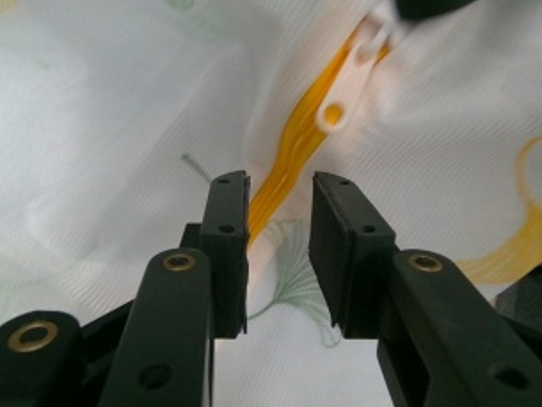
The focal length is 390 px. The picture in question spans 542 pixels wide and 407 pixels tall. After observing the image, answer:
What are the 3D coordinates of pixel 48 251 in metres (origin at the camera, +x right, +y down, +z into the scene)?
(-0.079, 0.017, 0.133)

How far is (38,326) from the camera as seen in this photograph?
57 mm

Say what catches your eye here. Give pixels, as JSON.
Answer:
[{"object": "orange zipper", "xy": [295, 151]}]

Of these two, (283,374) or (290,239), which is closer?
(283,374)

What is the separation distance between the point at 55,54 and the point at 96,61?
1.8cm

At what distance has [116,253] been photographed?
0.461 ft

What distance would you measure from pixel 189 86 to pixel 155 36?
37mm

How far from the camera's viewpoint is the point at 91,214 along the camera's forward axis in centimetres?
14.5

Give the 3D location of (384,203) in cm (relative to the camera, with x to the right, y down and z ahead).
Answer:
(3.7, 0.0, 12.9)

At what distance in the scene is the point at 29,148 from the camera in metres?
0.149

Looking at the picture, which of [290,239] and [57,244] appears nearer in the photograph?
[57,244]

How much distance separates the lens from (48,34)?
0.590 feet

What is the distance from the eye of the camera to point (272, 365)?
0.142 meters

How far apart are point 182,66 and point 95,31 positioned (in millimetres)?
47

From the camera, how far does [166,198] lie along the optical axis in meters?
0.158

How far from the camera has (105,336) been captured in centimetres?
6.3

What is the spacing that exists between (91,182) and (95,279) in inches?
1.61

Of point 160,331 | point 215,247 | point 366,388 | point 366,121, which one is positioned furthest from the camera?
point 366,388
